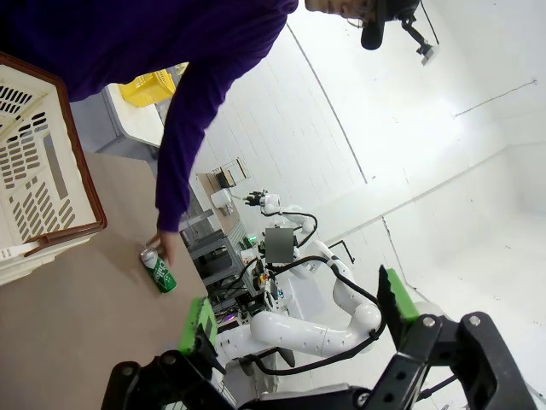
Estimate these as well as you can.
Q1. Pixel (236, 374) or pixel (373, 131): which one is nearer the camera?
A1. Pixel (236, 374).

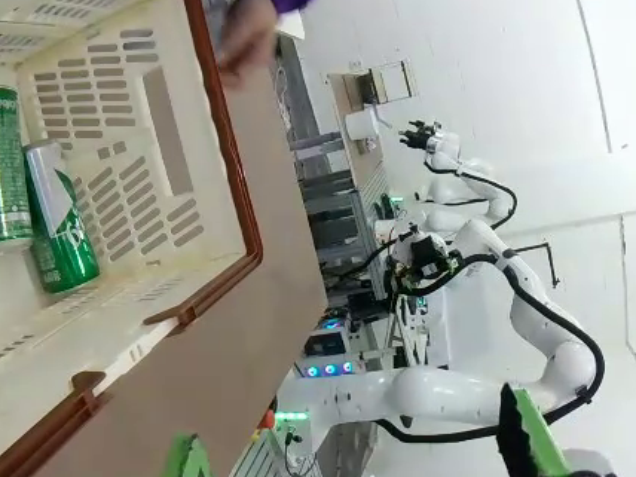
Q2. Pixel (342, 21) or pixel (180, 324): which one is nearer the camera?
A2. Pixel (180, 324).

